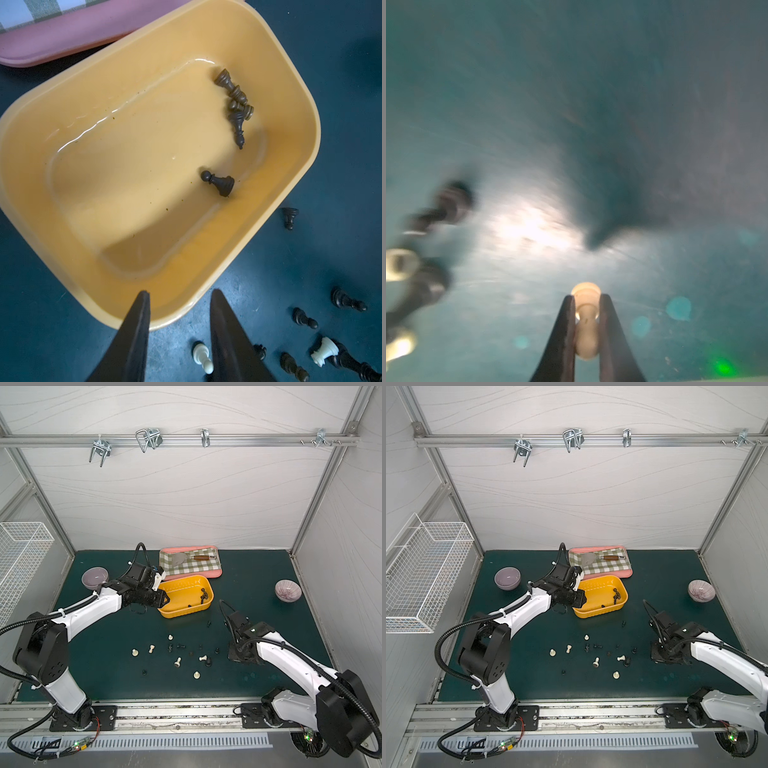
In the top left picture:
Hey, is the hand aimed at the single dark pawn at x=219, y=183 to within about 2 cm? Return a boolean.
False
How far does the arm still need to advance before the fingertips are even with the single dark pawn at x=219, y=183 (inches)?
5.4 in in the pointing direction.
